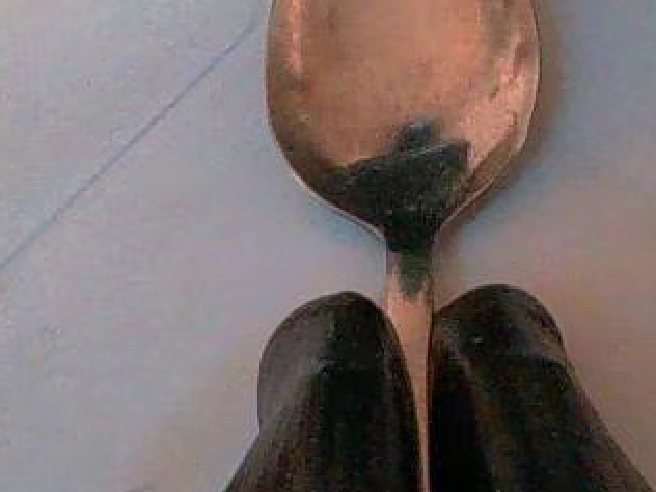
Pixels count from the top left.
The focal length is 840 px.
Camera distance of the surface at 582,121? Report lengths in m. 0.121 m
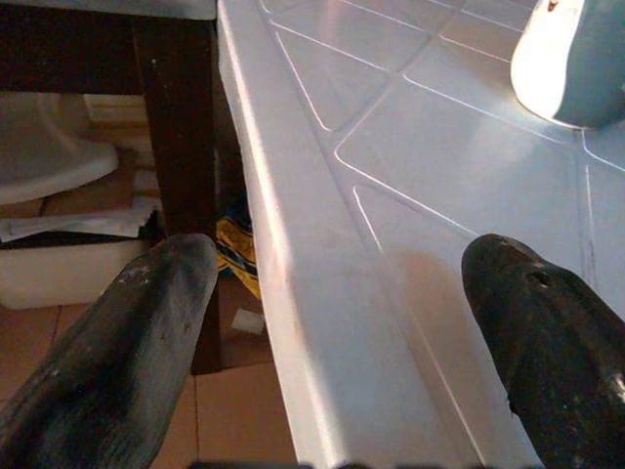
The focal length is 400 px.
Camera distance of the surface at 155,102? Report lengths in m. 0.355 m
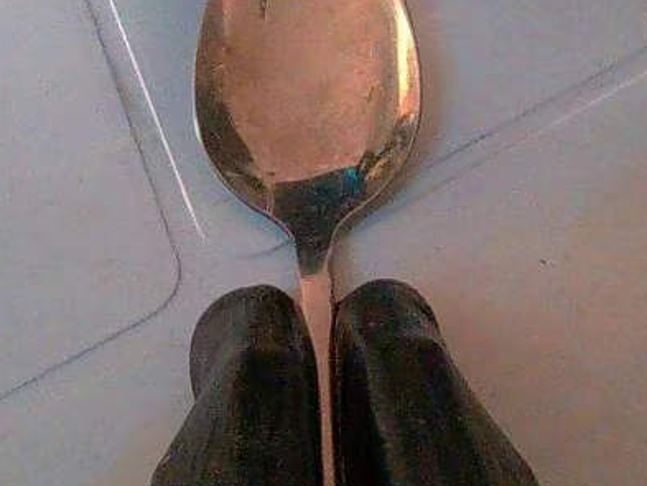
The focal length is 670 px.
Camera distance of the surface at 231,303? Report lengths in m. 0.097 m
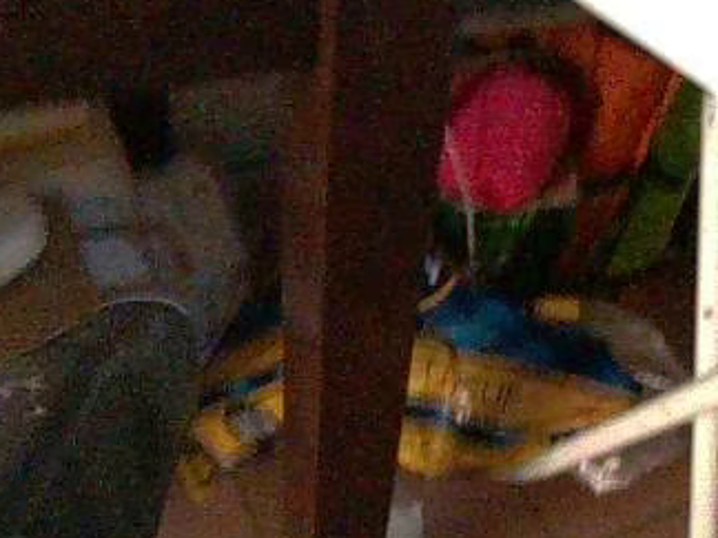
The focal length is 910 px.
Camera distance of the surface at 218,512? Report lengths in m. 0.910 m
